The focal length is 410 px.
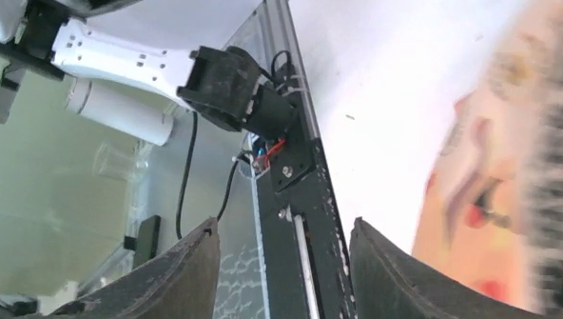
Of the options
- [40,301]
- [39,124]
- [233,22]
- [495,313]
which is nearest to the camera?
[495,313]

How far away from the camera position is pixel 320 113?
0.533 metres

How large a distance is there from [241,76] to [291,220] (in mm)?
179

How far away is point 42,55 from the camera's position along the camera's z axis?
0.518m

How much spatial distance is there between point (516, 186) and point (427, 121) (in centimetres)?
21.9

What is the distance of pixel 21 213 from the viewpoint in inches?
50.39

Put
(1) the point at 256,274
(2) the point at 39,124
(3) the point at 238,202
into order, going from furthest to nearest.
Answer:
(2) the point at 39,124, (3) the point at 238,202, (1) the point at 256,274

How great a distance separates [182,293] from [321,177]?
397 mm

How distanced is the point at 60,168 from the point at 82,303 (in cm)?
129.4

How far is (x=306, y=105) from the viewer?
21.81 inches

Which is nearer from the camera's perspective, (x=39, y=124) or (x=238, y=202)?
(x=238, y=202)

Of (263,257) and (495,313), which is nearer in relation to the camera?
(495,313)

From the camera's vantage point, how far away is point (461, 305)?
7.4cm

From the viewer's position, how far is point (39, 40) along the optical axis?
517 millimetres

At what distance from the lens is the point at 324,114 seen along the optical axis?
1.722ft

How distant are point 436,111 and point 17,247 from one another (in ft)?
4.691

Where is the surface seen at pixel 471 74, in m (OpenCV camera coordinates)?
(0.176, -0.078, 0.379)

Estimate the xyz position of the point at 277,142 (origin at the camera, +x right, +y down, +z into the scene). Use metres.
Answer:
(-0.006, -0.022, 0.556)

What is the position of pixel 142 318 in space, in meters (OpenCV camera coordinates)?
(-0.024, 0.027, 0.068)

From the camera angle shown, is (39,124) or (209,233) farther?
(39,124)

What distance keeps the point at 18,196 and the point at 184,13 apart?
86.9 cm

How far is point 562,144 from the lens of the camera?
0.172m

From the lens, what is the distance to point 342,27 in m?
0.559
